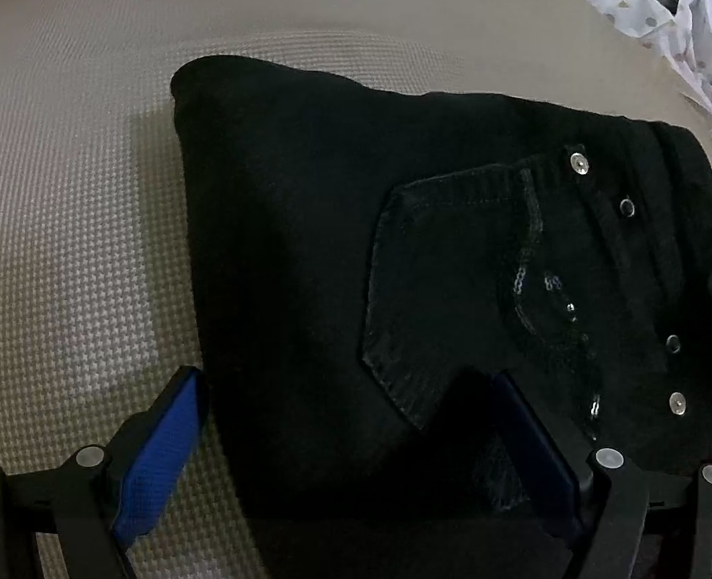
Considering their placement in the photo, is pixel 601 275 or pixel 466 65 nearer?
pixel 601 275

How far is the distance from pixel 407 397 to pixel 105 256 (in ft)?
0.36

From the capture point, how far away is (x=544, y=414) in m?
0.08

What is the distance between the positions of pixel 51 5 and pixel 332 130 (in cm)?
23.6

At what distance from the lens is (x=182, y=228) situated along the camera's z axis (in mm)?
136

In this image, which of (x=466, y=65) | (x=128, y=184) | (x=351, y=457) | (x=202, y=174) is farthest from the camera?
(x=466, y=65)

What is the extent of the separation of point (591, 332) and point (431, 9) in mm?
257

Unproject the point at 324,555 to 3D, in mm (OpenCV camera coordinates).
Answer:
(-7, 67, 88)

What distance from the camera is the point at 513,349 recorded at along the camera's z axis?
113 mm

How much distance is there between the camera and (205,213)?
0.368ft

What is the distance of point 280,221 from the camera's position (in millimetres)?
104

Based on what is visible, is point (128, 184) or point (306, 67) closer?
point (128, 184)

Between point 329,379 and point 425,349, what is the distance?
2.6 cm

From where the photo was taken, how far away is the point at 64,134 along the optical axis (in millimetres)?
136

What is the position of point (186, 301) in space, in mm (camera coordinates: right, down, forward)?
(-55, 5, 127)

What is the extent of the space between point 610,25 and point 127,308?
2.140 ft

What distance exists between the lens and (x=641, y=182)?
0.14 metres

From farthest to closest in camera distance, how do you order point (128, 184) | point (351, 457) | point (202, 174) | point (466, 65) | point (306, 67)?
point (466, 65) → point (306, 67) → point (128, 184) → point (202, 174) → point (351, 457)

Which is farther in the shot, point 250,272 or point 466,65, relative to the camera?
point 466,65

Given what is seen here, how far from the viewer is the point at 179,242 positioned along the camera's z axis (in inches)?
5.27

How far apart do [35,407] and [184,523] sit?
5.9 centimetres

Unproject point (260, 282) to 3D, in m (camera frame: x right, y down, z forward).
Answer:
(-0.024, -0.002, 0.103)

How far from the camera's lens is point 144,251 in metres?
0.13
